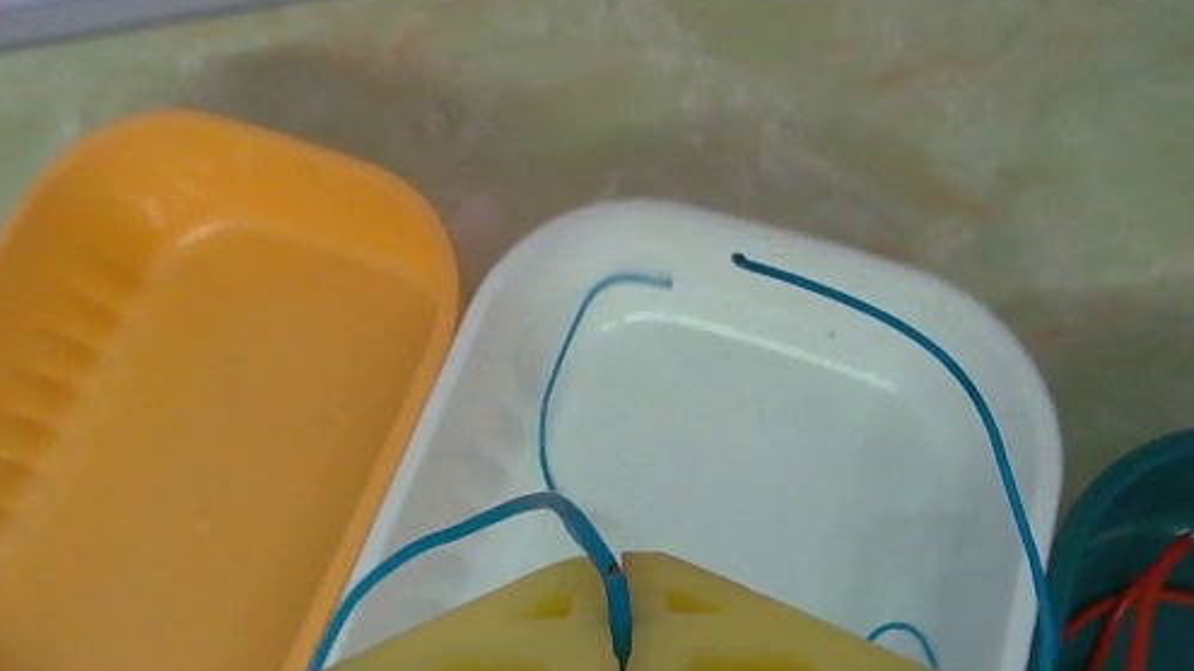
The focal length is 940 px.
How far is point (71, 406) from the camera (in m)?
0.34
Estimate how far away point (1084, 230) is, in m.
0.32
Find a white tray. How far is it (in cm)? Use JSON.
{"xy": [744, 428], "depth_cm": 30.9}
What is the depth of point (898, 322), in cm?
27.4
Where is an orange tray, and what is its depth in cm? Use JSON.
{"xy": [100, 522], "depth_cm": 33.0}
